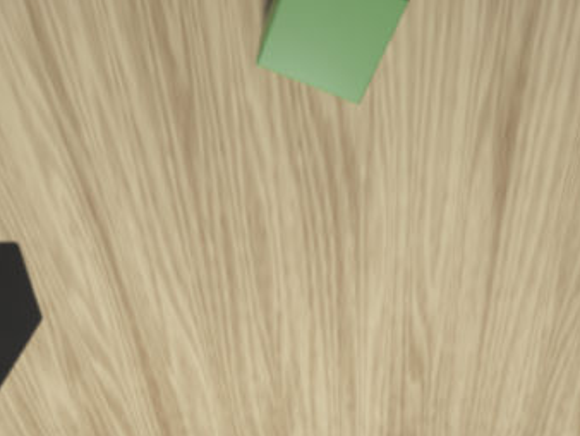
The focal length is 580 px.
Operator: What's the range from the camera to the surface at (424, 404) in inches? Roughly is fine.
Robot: It's 12 inches away.
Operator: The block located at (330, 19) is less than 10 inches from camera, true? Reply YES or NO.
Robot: YES
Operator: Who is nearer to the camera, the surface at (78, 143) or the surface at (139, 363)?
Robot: Pretty sure it's the surface at (78, 143).
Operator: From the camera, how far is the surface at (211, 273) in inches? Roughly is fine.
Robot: I'd say 10 inches.
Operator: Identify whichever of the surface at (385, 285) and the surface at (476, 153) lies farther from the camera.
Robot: The surface at (385, 285), by depth.
